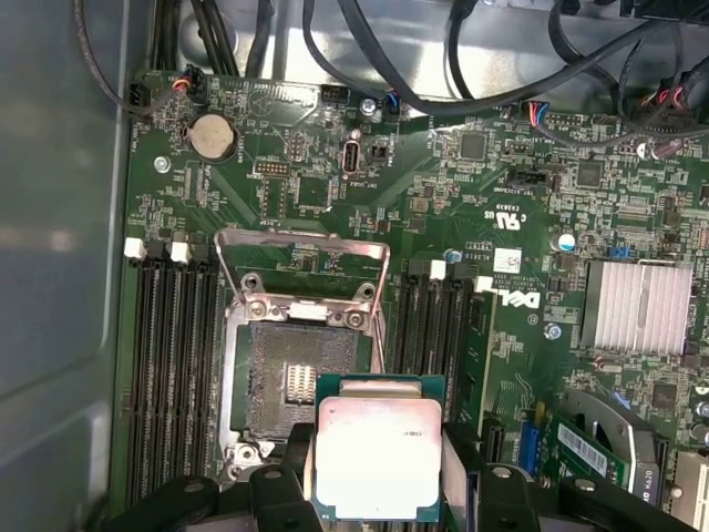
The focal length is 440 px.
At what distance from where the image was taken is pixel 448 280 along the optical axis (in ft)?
0.668

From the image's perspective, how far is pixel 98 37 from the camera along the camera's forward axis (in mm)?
178

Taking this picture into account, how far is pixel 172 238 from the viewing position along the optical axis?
0.211 m

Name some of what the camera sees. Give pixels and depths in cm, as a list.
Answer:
- cpu (379,459): 15.1 cm
- open socket (290,378): 21.1 cm

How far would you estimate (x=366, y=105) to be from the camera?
0.208 meters

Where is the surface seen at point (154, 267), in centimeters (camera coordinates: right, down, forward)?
(-9.1, -0.2, 20.1)

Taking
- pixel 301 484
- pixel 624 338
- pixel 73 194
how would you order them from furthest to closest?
1. pixel 624 338
2. pixel 73 194
3. pixel 301 484

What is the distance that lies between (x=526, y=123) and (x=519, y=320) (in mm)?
96

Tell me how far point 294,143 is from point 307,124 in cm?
1.1

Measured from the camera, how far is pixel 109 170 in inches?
7.75

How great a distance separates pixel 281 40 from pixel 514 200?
14.1 centimetres

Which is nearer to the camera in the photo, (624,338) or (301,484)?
(301,484)

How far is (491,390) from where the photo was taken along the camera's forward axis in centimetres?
21.9

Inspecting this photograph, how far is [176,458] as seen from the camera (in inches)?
8.49

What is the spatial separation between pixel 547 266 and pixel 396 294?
7.6 cm

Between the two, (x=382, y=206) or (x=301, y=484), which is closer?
(x=301, y=484)

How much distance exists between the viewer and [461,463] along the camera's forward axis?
0.392ft

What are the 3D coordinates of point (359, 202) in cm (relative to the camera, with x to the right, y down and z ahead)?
(0.3, -3.4, 21.2)
